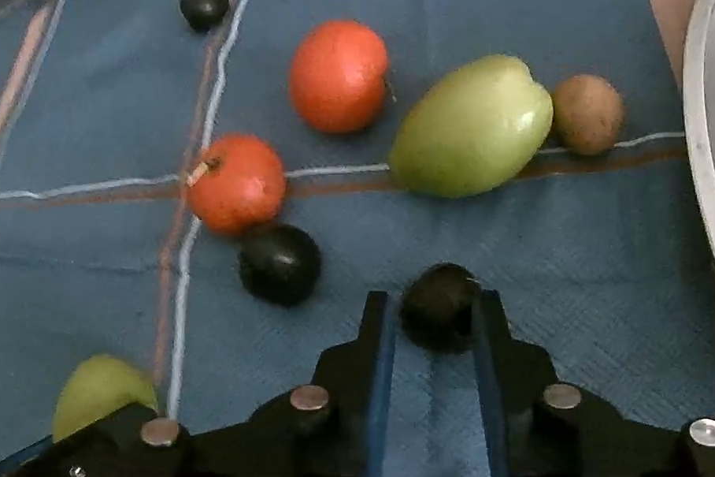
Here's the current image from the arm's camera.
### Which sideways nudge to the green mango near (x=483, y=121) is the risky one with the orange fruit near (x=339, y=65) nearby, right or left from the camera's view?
Left

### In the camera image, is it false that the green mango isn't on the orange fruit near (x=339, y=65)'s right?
Yes

